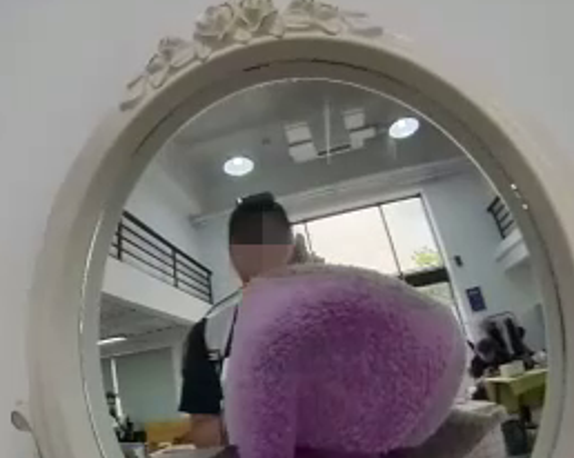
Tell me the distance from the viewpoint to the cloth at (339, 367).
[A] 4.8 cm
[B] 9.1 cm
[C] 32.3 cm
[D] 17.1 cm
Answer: B
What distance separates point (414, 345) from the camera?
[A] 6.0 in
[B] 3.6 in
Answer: B
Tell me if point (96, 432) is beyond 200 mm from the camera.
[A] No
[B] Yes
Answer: B
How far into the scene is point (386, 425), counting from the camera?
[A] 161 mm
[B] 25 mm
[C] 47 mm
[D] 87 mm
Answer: D
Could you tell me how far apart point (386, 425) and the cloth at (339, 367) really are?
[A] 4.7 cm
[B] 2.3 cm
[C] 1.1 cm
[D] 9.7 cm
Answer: B
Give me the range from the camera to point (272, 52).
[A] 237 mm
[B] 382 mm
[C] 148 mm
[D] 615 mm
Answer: B
